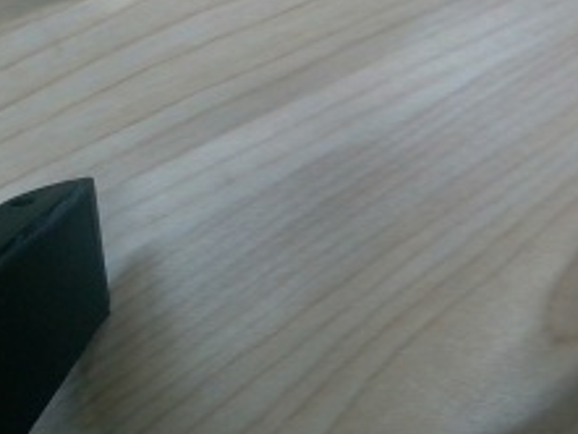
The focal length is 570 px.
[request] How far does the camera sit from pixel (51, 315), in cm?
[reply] About 7.5 cm.
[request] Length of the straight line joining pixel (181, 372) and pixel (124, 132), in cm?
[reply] Just about 4.8 cm.
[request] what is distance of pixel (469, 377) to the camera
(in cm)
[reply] Around 9.3 cm.
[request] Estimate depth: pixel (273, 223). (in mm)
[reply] Roughly 104 mm from the viewpoint.
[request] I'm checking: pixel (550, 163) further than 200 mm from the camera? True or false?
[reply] False.
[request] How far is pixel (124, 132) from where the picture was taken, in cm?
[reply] Depth: 11.3 cm.
